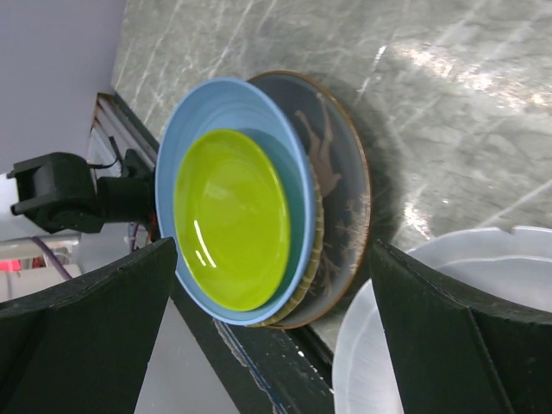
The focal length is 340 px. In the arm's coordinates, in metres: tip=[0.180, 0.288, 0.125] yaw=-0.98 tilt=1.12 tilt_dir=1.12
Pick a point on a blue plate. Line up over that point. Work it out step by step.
Blue plate: at (222, 103)
Going straight down, the gripper lands at: (398, 234)
Error right in the picture: about -0.126 m
Error up in the picture: about 0.105 m
Picture right, in the arm's axes = (cos(yaw), sin(yaw)) = (cos(-0.98), sin(-0.98)) = (0.557, -0.830)
Picture up, in the arm's axes = (-sin(yaw), cos(yaw)) = (0.830, 0.557)
Move = error right * picture right + error up * picture up = -0.126 * (0.557, -0.830) + 0.105 * (0.830, 0.557) = (0.017, 0.163) m
New position = tip + move = (0.180, 0.288) + (0.017, 0.163) = (0.197, 0.451) m
Distance to move = sqrt(0.017^2 + 0.163^2) = 0.164 m
Lined up already (within 0.02 m)? 0.164 >= 0.02, so no
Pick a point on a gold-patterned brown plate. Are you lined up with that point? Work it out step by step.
Gold-patterned brown plate: at (326, 131)
Going straight down, the gripper lands at: (398, 234)
Error right in the picture: about -0.047 m
Error up in the picture: about 0.074 m
Picture right, in the arm's axes = (cos(yaw), sin(yaw)) = (cos(-0.98), sin(-0.98)) = (0.557, -0.830)
Picture up, in the arm's axes = (-sin(yaw), cos(yaw)) = (0.830, 0.557)
Move = error right * picture right + error up * picture up = -0.047 * (0.557, -0.830) + 0.074 * (0.830, 0.557) = (0.035, 0.080) m
New position = tip + move = (0.180, 0.288) + (0.035, 0.080) = (0.215, 0.368) m
Distance to move = sqrt(0.035^2 + 0.080^2) = 0.087 m
Lined up (within 0.02 m)? 0.087 >= 0.02, so no
